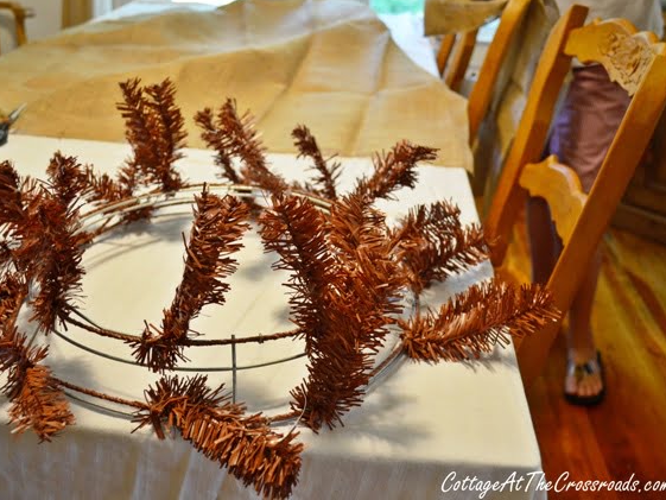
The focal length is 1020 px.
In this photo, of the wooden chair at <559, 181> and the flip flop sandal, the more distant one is the flip flop sandal.
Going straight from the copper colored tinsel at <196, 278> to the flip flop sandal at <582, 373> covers 4 feet.
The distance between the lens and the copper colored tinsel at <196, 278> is 3 feet.
